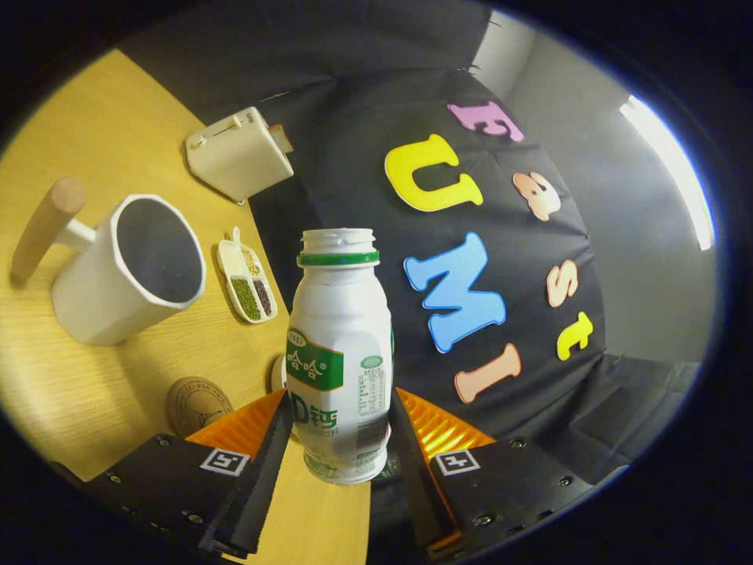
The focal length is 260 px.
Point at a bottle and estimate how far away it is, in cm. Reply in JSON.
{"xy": [340, 338], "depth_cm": 10.1}
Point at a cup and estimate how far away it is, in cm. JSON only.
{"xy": [131, 281], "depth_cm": 8.9}
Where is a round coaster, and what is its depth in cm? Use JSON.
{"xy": [198, 405], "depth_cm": 19.9}
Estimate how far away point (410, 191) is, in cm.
79.5
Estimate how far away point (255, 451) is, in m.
0.078
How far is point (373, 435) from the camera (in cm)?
11.8
